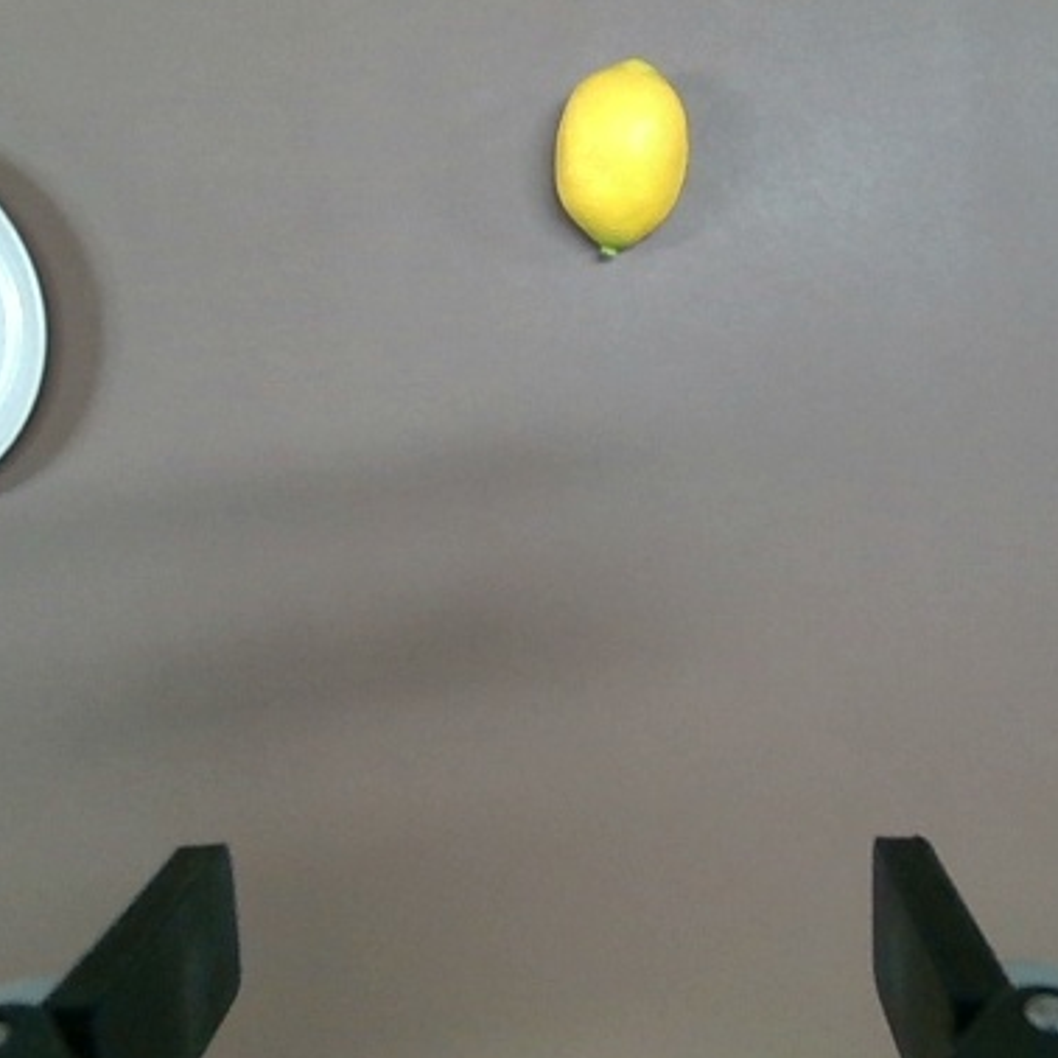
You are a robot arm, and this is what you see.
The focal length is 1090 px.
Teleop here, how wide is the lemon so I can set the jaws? 0.063 meters
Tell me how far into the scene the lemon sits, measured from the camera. 0.505 meters
